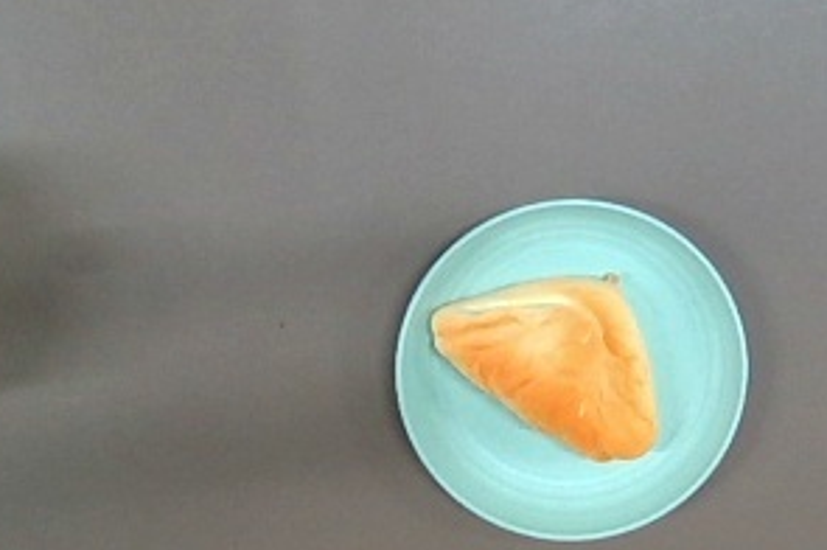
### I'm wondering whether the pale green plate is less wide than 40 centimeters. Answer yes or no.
yes

